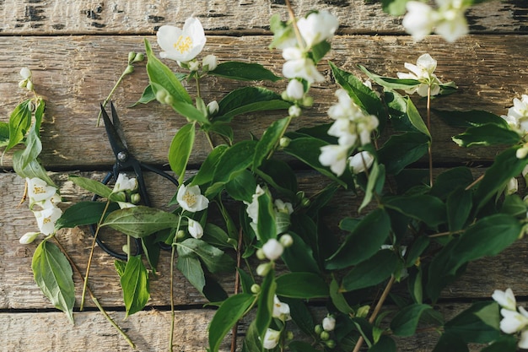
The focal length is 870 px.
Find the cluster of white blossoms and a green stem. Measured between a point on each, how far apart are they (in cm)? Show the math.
Cluster of white blossoms: at (347, 135), depth ≈ 82.0 cm
Green stem: at (94, 296), depth ≈ 99.6 cm
Gap across the image ≈ 32.4 cm
Depth gap = 99.6 − 82.0 = 17.6 cm
Straight-line distance = √(gap across the image² + depth gap²) = √(32.4² + 17.6²) = 36.9 cm
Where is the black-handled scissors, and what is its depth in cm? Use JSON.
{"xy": [124, 166], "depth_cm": 98.4}
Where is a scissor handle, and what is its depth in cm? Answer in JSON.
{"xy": [101, 242], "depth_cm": 98.4}
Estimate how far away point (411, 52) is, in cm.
101.0
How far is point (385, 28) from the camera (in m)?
1.015
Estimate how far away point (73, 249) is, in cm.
99.9
